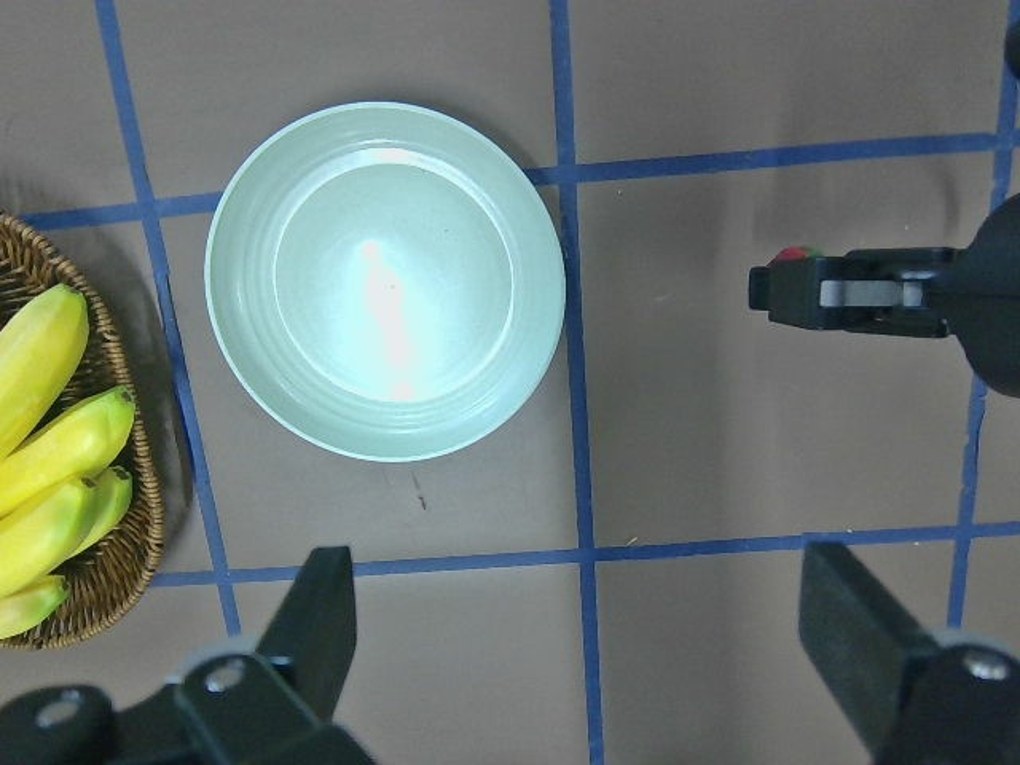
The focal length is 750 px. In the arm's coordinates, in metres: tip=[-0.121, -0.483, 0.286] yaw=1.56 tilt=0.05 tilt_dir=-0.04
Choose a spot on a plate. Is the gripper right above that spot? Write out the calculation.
Plate: pixel (384, 258)
Spot straight below the gripper: (554, 329)
Offset right in the picture ~ -0.094 m
Offset up in the picture ~ 0.038 m
Picture right, in the arm's axes = (cos(yaw), sin(yaw)) = (cos(1.56), sin(1.56)) = (0.011, 1.000)
Picture up, in the arm's axes = (-sin(yaw), cos(yaw)) = (-1.000, 0.011)
Move = offset right * picture right + offset up * picture up = -0.094 * (0.011, 1.000) + 0.038 * (-1.000, 0.011) = (-0.039, -0.094) m
Goal = tip + move = (-0.121, -0.483) + (-0.039, -0.094) = (-0.160, -0.577) m
Distance to move = sqrt((-0.039)**2 + (-0.094)**2) = 0.102 m
Lined up (within 0.02 m)? 0.102 >= 0.02, so no
